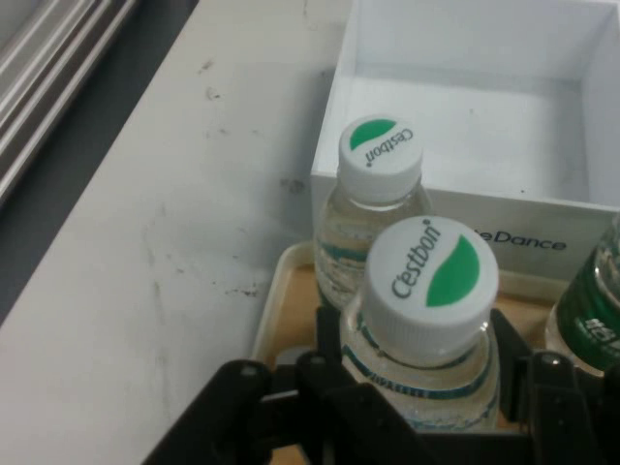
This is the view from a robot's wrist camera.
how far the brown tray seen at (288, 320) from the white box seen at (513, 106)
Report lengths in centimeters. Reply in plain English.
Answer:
Taking depth into account, the brown tray seen at (288, 320) and the white box seen at (513, 106) are 26 cm apart.
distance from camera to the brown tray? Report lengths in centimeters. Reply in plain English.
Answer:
Seen from the camera, the brown tray lies at a depth of 39 cm.
